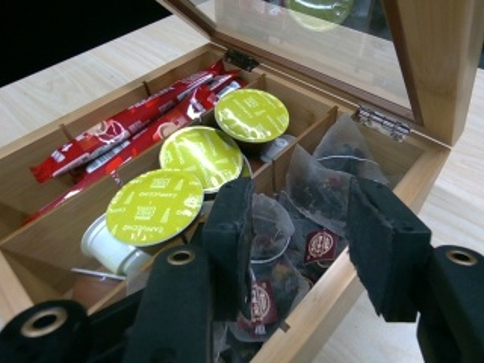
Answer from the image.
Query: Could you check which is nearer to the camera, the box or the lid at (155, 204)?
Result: The lid.
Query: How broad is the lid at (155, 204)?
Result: 2.0 inches.
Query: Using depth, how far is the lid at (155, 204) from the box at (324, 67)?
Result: 5.6 inches.
